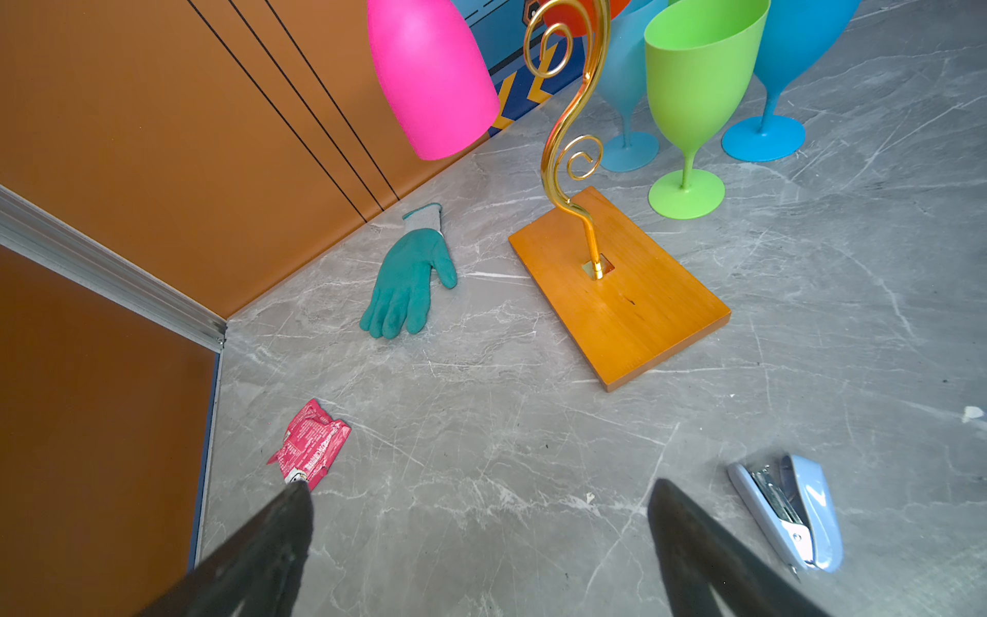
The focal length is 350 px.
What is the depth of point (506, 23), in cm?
54.5
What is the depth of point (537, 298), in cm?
39.3
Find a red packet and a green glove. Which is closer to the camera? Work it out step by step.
Red packet: at (316, 435), depth ≈ 39.1 cm
Green glove: at (402, 294), depth ≈ 45.4 cm
Depths: 39.1 < 45.4
Closer to the camera: red packet
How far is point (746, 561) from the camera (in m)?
0.067
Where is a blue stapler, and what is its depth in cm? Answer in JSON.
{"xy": [793, 510], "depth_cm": 21.5}
